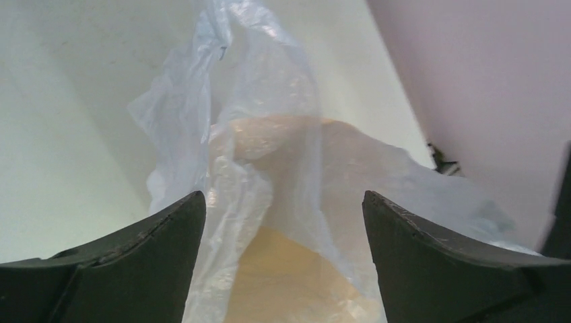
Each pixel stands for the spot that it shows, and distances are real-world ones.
the point at (556, 271) ↔ the point at (157, 238) distance:
9.8cm
the point at (556, 271) distance from viewpoint:
4.4cm
depth reading for the point at (411, 63):
70.9cm
viewer distance to the point at (157, 238):
9.5cm
